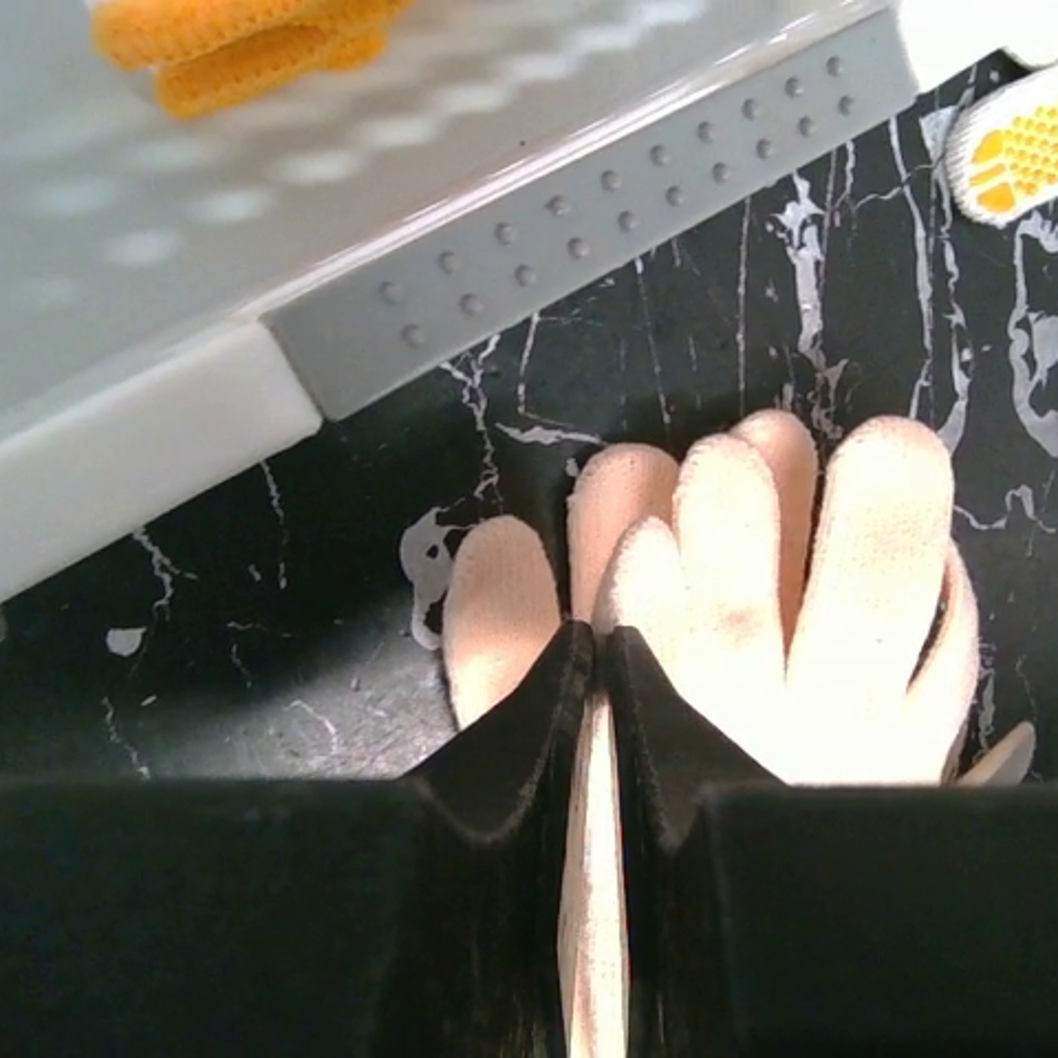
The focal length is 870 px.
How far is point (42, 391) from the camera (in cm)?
13.8
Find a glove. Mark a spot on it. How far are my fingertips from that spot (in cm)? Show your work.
Where the fingertips would meet: at (598, 645), depth: about 14.9 cm
Glove: at (214, 54), depth: about 12.9 cm
Ahead = object depth - fingertip depth = 12.9 - 14.9 = -2.0 cm
Right of the fingertips: about -5.8 cm
Down from the fingertips: about -9.2 cm
Straight-line distance = sqrt(ahead^2 + right^2 + down^2) = sqrt((-2.0)^2 + (-5.8)^2 + (-9.2)^2) = 11.1 cm
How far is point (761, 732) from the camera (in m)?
0.182
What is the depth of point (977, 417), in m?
0.228
